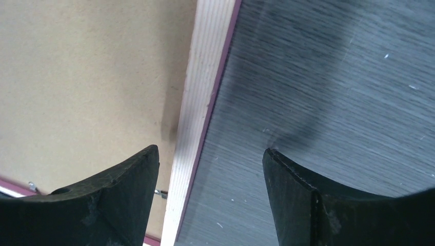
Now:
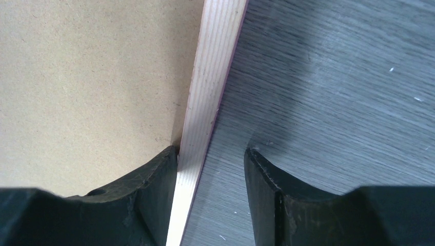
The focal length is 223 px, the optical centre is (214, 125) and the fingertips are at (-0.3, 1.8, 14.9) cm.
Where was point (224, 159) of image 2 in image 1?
[221, 145]
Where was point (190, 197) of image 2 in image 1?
[188, 181]
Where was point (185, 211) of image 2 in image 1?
[184, 196]
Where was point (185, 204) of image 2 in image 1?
[184, 188]
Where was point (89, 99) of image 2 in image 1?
[91, 82]
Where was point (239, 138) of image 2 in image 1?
[236, 124]
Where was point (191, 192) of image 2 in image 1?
[189, 176]
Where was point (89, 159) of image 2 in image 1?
[91, 143]
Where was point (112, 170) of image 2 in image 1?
[113, 154]
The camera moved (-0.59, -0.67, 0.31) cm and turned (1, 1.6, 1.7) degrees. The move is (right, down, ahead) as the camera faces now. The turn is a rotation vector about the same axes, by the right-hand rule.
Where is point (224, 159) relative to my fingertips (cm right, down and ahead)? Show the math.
Match in image 1: (221, 145)
Lens distortion: small
Without the rotation = (221, 145) rotated by (-1, -1.6, -1.7) degrees = (215, 149)
Parallax in y = 149 - 159 = -10 px
Pixels from centre = 149 - 125 = 24 px
Depth = (focal length * move down - pixels from centre * move ahead) / parallax = (223 * (-0.67) - 24 * 0.31) / (-10) = (-149.41 - 7.44) / (-10) = -156.85 / (-10) = 15.7 cm
Right of the camera = (x - centre x) * depth / focal length = (224 - 214) * 15.7 / 223 = 0.7 cm
Down from the camera = (y - centre y) * depth / focal length = (159 - 125) * 15.7 / 223 = 2.4 cm
From the fingertips = (right, down, depth) - fingertips = (0.7, 2.4, 15.7) - (-0.3, 1.8, 14.9) = (1.0, 0.6, 0.8) cm
Between the fingers? yes
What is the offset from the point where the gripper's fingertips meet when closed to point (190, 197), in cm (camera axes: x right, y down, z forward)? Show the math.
Match in image 1: (188, 181)
Lens distortion: small
Without the rotation = (188, 181) rotated by (-1, -1.6, -1.7) degrees = (183, 186)
Parallax in y = 186 - 197 = -11 px
Pixels from centre = 186 - 125 = 61 px
Depth = (focal length * move down - pixels from centre * move ahead) / parallax = (223 * (-0.67) - 61 * 0.31) / (-11) = (-149.41 - 18.91) / (-11) = -168.32 / (-11) = 15.3 cm
Right of the camera = (x - centre x) * depth / focal length = (190 - 214) * 15.3 / 223 = -1.6 cm
Down from the camera = (y - centre y) * depth / focal length = (197 - 125) * 15.3 / 223 = 4.9 cm
From the fingertips = (right, down, depth) - fingertips = (-1.6, 4.9, 15.3) - (-0.3, 1.8, 14.9) = (-1.3, 3.1, 0.4) cm
Between the fingers? no
